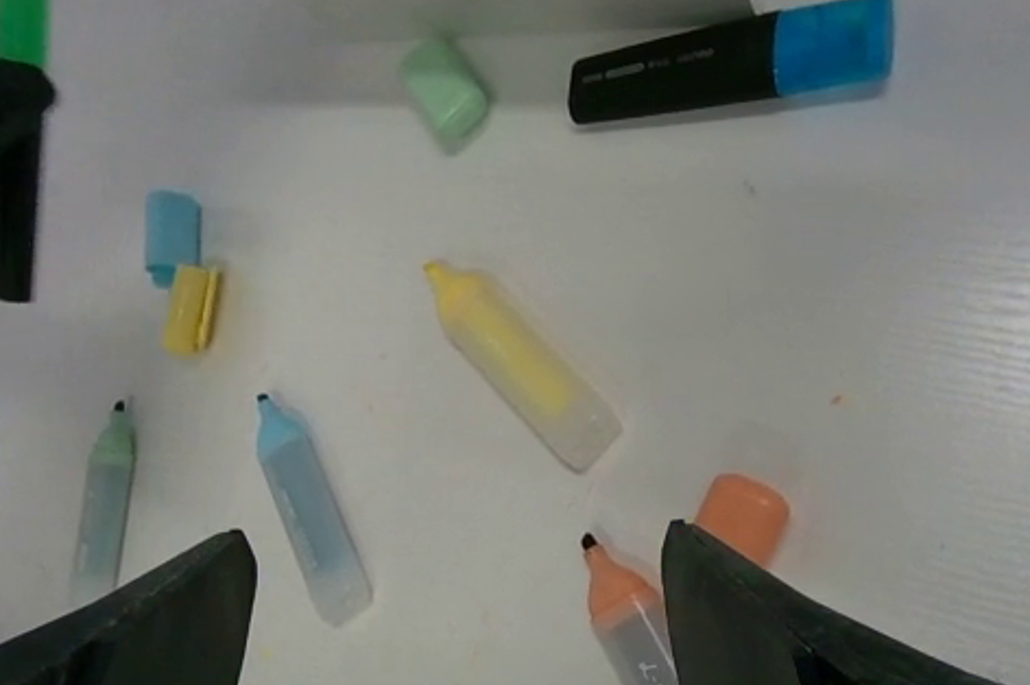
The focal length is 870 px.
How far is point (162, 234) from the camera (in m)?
0.399
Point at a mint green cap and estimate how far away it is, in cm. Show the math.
Location: (446, 90)
Edge pixels: (420, 109), (473, 74)
Apparent size = √((473 − 420)² + (109 − 74)²) = 64 px
Real size ≈ 2.4 cm
Depth = focal length × real size ÷ apparent size = 870 × 2.4 ÷ 64 = 32.6 cm
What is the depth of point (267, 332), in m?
0.380
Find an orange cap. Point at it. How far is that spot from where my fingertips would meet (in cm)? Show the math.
Where the fingertips would meet: pixel (456, 547), depth ≈ 14.9 cm
Orange cap: pixel (740, 511), depth ≈ 24.8 cm
Forward = object depth − fingertip depth = 24.8 − 14.9 = 9.9 cm
Right of the fingertips ≈ 7.8 cm
Down from the fingertips ≈ 0.2 cm
Distance = √(forward² + right² + down²) = √(9.9² + 7.8² + 0.2²) = 12.6 cm
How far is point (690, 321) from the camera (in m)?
0.280
